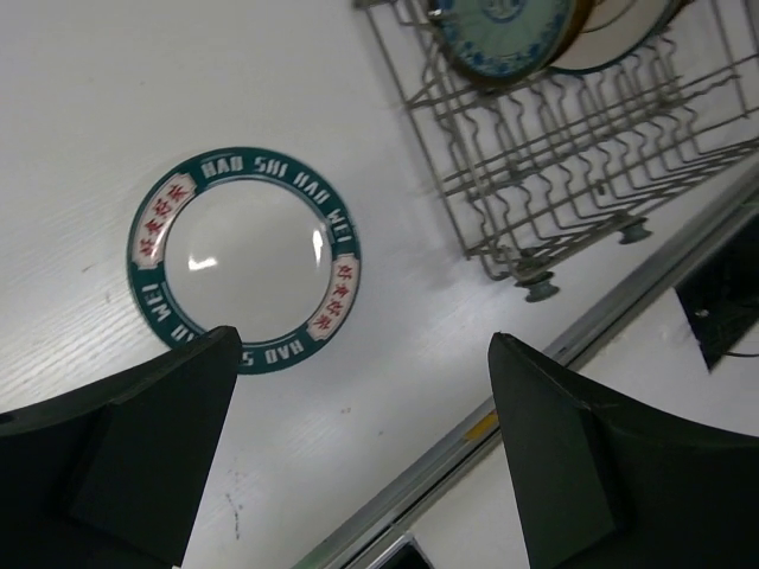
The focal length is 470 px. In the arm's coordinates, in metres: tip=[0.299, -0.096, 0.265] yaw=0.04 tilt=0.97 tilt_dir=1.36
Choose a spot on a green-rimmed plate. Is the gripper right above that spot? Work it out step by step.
Green-rimmed plate: at (242, 259)
Where the gripper would land: (268, 320)
Error right in the picture ≈ -0.022 m
Error up in the picture ≈ 0.049 m
Picture right, in the arm's axes = (cos(yaw), sin(yaw)) = (cos(0.04), sin(0.04)) = (0.999, 0.040)
Picture up, in the arm's axes = (-sin(yaw), cos(yaw)) = (-0.040, 0.999)
Move = error right × picture right + error up × picture up = -0.022 × (0.999, 0.040) + 0.049 × (-0.040, 0.999) = (-0.024, 0.048) m
New position = tip + move = (0.299, -0.096) + (-0.024, 0.048) = (0.275, -0.048) m
Length of the move = √((-0.024)² + 0.048²) = 0.054 m
Lined up (within 0.02 m)? 0.054 ≥ 0.02, so no
